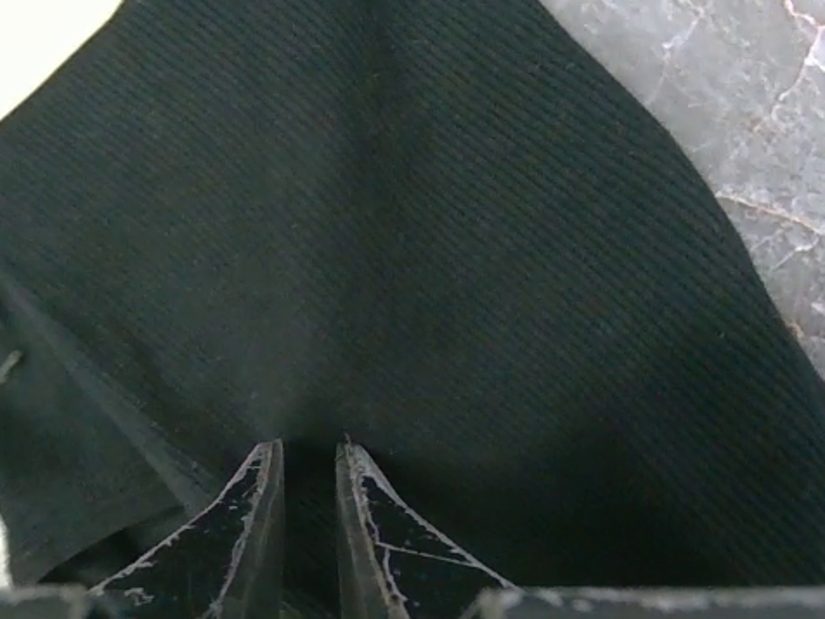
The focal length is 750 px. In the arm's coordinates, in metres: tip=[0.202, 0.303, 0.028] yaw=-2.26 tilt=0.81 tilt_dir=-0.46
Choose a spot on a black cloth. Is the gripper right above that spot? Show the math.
Black cloth: at (328, 222)
Going straight down, the gripper lands at: (309, 457)
Error right in the picture ≈ 0.003 m
Error up in the picture ≈ 0.047 m
Picture right, in the arm's axes = (cos(yaw), sin(yaw)) = (cos(-2.26), sin(-2.26)) = (-0.636, -0.772)
Picture up, in the arm's axes = (-sin(yaw), cos(yaw)) = (0.772, -0.636)
Move = error right * picture right + error up * picture up = 0.003 * (-0.636, -0.772) + 0.047 * (0.772, -0.636) = (0.034, -0.032) m
New position = tip + move = (0.202, 0.303) + (0.034, -0.032) = (0.236, 0.271) m
Distance to move = sqrt(0.034^2 + (-0.032)^2) = 0.047 m
Lined up (within 0.02 m)? 0.047 >= 0.02, so no
